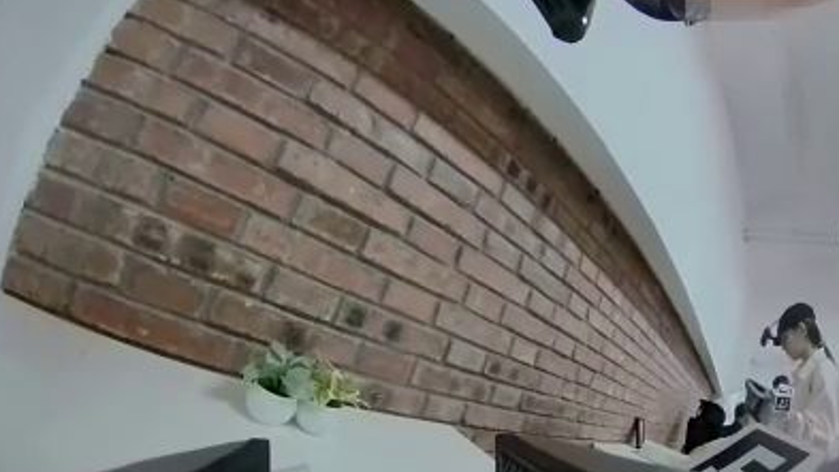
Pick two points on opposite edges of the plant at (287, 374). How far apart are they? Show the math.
Real size: about 7.3 cm
Endpoints: (257, 360), (313, 386)
Size in pixels = sqrt((313 - 257)^2 + (386 - 360)^2) = 62 px
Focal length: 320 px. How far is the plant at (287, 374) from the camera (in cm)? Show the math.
Distance from the camera = focal length * real size / size in pixels = 320 * 7.3 / 62 = 37.7 cm
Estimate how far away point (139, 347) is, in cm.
37.3
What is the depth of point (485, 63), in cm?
51.5
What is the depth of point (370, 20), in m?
0.460
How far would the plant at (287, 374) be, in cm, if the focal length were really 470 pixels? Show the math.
Distance from the camera = focal length * real size / size in pixels = 470 * 7.3 / 62 = 55.3 cm
